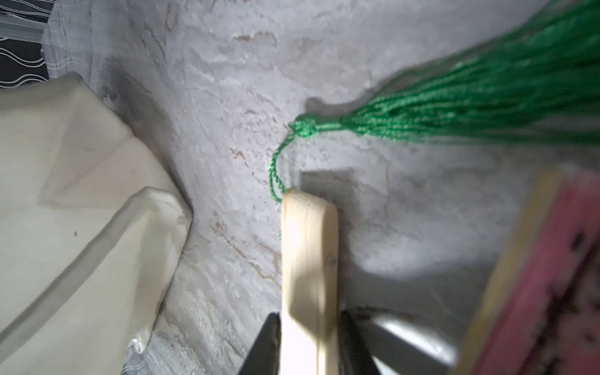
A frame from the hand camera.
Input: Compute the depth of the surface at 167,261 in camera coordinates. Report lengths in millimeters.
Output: 181 millimeters
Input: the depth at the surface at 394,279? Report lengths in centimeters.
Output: 7.2 centimeters
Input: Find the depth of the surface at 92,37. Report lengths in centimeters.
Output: 25.3 centimeters
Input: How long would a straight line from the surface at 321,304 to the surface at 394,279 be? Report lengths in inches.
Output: 1.0 inches
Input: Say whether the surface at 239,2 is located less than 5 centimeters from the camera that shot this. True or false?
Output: False
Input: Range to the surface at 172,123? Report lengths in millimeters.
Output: 162 millimeters
